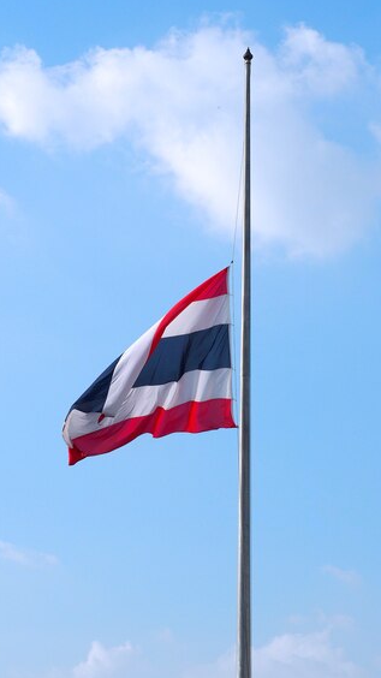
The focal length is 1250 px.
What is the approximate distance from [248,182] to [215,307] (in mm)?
2896

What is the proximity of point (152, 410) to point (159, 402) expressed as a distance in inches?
9.9

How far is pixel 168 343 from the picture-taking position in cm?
2839

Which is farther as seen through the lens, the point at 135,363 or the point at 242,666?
the point at 135,363

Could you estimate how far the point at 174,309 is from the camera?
28463mm

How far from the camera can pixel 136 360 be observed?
93.6 feet

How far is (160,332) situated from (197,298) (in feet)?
3.83

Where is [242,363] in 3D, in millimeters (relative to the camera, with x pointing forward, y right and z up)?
(26227, 1085, -517)

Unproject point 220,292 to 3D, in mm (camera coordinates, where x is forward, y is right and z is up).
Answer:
(28195, 679, 1045)

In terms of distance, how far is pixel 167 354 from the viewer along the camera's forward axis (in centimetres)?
2822

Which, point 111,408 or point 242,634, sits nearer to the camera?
point 242,634

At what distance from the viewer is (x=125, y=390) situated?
2845 centimetres

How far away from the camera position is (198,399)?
2731cm

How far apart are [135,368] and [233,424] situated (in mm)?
3032

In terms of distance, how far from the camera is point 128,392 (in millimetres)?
28387

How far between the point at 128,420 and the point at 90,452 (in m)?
1.16

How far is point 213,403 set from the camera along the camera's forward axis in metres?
27.0

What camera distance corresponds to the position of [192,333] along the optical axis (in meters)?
28.2

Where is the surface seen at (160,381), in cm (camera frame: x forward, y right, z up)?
(2798, -67, -96)

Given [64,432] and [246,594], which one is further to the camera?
[64,432]

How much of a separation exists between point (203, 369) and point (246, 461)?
312 cm
